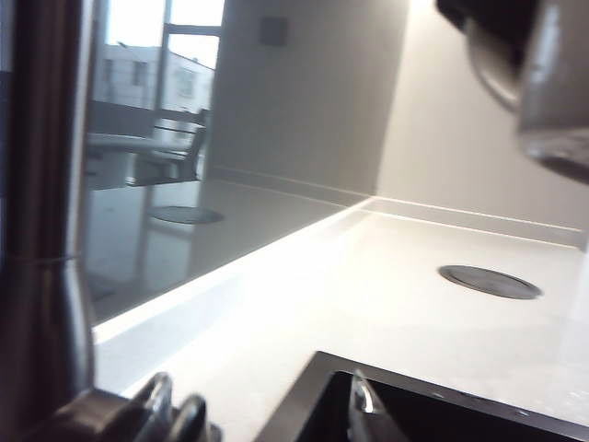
the round dark cover near (487, 280) depth value (centimeters): 73
sensor-to-spot at (179, 101) distance (centimeters): 35
distance camera to the spot at (138, 125) (centimeters): 31
est. distance the spot at (158, 360) to the round dark cover near (487, 280) (centimeters): 59
the spot at (200, 221) distance from lens (centimeters): 41
spatial distance the spot at (200, 221) to the spot at (14, 67) (centimeters): 28
the spot at (14, 67) camera range (centimeters): 14
